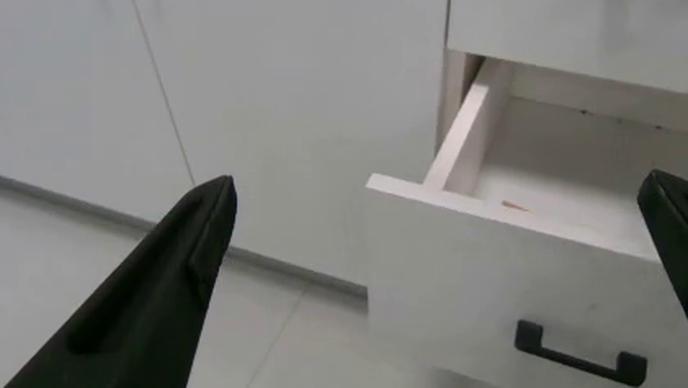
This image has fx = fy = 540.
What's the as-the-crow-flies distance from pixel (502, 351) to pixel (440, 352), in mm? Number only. 61
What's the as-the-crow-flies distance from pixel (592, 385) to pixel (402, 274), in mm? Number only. 190
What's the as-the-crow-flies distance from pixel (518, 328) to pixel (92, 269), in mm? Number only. 859
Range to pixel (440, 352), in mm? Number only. 474
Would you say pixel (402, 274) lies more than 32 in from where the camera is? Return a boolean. False
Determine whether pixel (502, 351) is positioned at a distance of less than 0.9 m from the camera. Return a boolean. True
